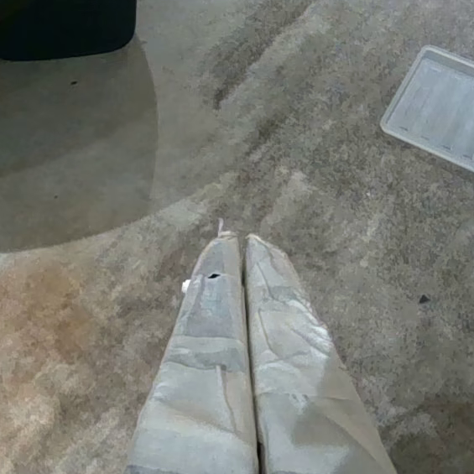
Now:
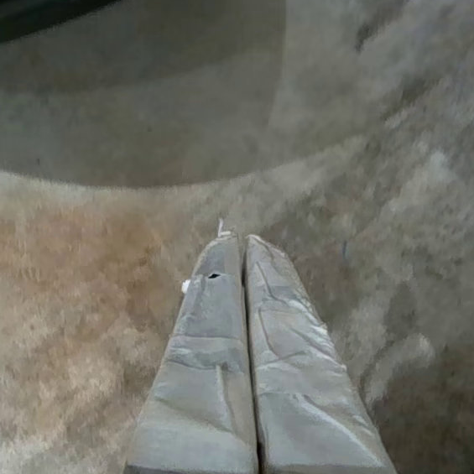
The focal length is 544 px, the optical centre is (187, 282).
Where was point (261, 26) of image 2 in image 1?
[136, 104]
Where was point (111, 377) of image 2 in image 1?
[50, 410]
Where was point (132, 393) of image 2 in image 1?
[71, 420]
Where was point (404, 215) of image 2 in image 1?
[280, 224]
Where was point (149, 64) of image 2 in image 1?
[49, 147]
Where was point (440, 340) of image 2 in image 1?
[332, 320]
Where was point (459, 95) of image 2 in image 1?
[303, 127]
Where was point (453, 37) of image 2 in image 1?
[289, 86]
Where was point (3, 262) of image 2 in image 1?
out of view
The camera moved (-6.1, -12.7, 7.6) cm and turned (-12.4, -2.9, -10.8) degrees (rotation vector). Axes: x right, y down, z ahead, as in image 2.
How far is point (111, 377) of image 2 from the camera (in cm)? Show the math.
In image 1: (50, 410)
Lens distortion: small
Corrected for the turn = (50, 410) rotated by (12.4, 2.9, 10.8) degrees = (72, 266)
Parallax in y = 266 − 377 = -111 px
Pixels from centre = 266 − 282 = -16 px
Depth = (focal length × move down − pixels from centre × move ahead) ÷ parallax = (544 × (-12.7) − (-16) × 7.6) ÷ (-111) = (-6908.8 − (-121.6)) ÷ (-111) = -6787.2 ÷ (-111) = 61.1 cm
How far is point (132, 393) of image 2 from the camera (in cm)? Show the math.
In image 1: (71, 420)
Lens distortion: small
Corrected for the turn = (71, 420) rotated by (12.4, 2.9, 10.8) degrees = (90, 279)
Parallax in y = 279 − 393 = -114 px
Pixels from centre = 279 − 282 = -3 px
Depth = (focal length × move down − pixels from centre × move ahead) ÷ parallax = (544 × (-12.7) − (-3) × 7.6) ÷ (-114) = (-6908.8 − (-22.8)) ÷ (-114) = -6886 ÷ (-114) = 60.4 cm
